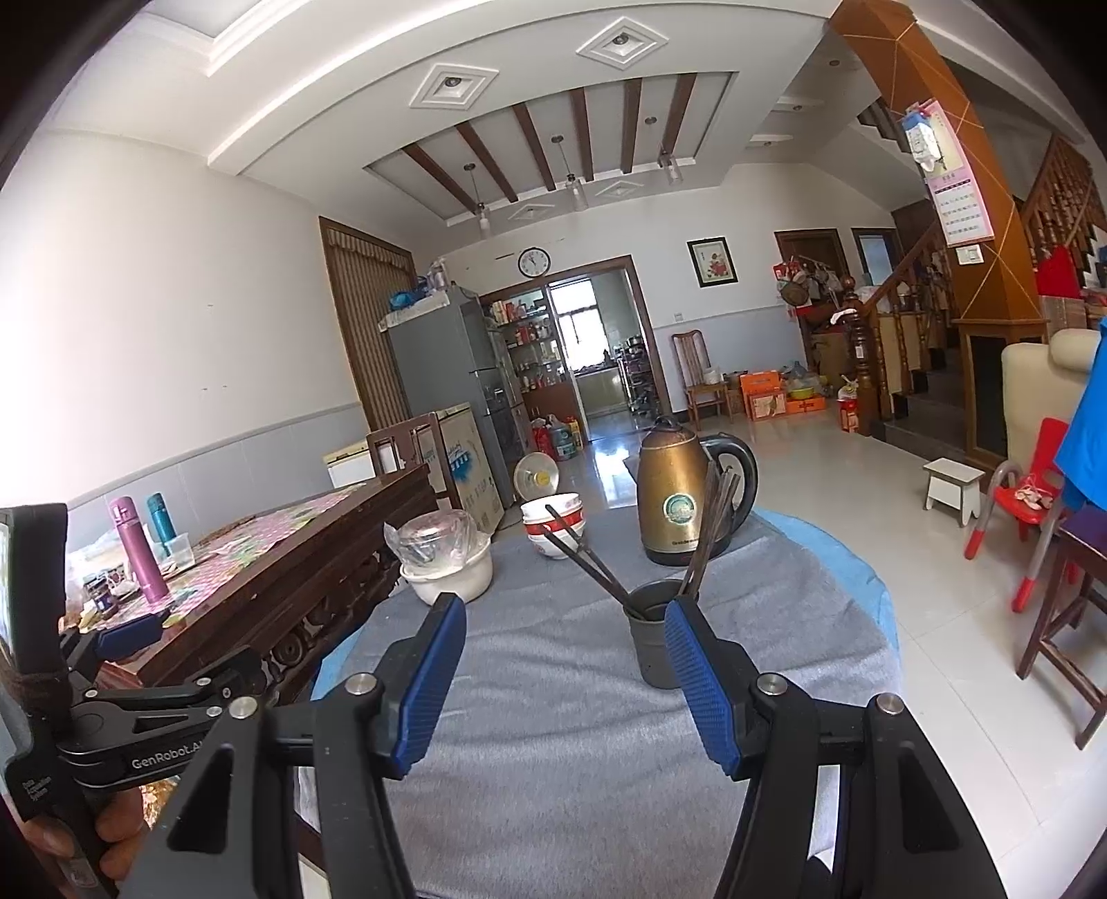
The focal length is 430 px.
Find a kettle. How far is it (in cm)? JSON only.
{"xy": [674, 460], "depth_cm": 64.1}
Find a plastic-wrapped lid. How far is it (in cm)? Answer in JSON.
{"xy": [432, 544], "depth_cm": 70.8}
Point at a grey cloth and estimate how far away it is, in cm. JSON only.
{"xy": [562, 779], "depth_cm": 33.8}
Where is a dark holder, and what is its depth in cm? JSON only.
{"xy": [651, 597], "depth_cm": 46.0}
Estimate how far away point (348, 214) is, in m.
2.593
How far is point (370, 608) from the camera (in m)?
0.835
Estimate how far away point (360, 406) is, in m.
2.592
